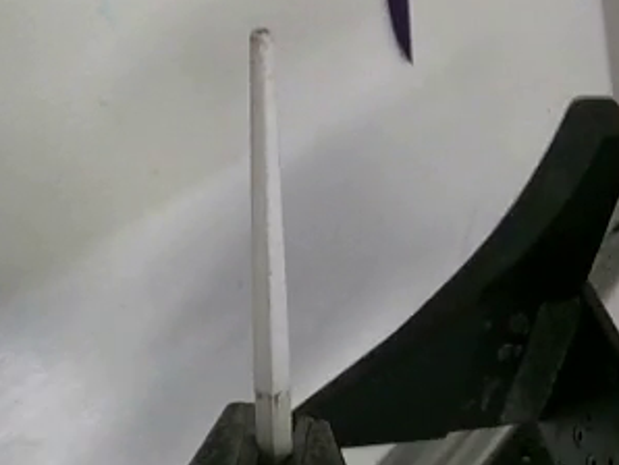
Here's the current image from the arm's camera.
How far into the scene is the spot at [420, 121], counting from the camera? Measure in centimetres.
44.3 cm.

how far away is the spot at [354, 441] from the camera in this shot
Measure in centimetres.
22.9 cm.

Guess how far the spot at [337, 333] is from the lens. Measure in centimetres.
39.7 cm.

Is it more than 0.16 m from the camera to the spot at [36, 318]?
Yes.

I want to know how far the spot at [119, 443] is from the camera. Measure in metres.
0.302 m.

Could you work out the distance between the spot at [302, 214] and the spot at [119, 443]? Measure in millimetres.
133 mm.

